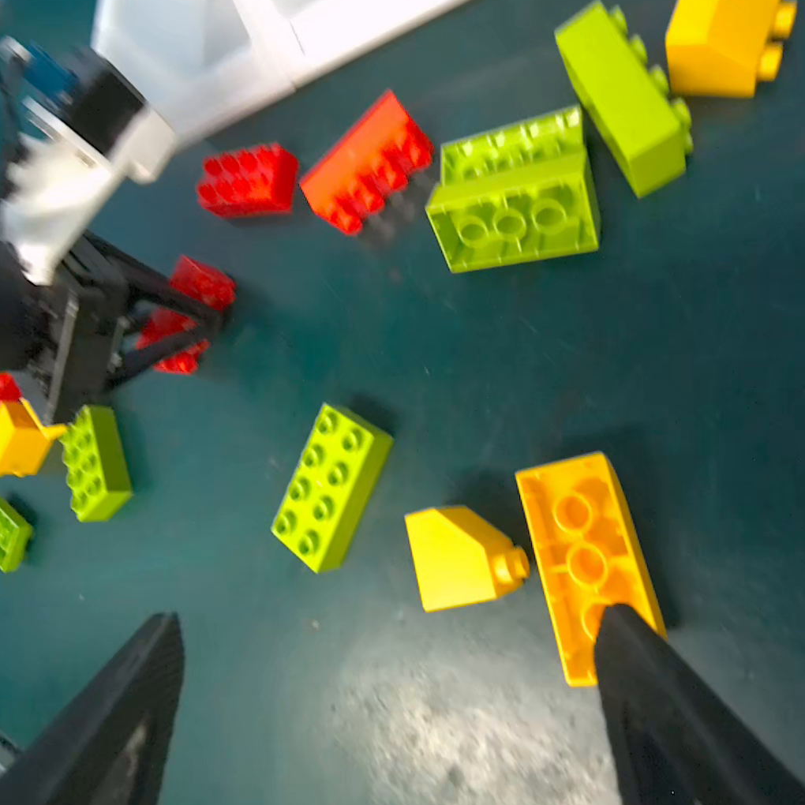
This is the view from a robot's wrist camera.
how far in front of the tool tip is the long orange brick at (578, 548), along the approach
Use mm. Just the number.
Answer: 73
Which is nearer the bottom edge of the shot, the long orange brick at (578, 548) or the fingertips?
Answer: The fingertips
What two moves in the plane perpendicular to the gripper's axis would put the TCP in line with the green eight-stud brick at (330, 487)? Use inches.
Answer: left 0.8, down 2.8
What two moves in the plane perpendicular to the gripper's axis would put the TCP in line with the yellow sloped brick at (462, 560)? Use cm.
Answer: right 3.0, down 6.0
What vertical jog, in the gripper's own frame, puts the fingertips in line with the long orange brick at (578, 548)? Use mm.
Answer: down 49
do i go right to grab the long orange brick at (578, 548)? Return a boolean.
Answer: True
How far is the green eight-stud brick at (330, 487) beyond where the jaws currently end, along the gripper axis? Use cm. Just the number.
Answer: 13.1
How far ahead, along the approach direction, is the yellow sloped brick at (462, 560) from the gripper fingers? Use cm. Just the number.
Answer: 7.9
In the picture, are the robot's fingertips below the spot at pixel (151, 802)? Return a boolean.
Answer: False
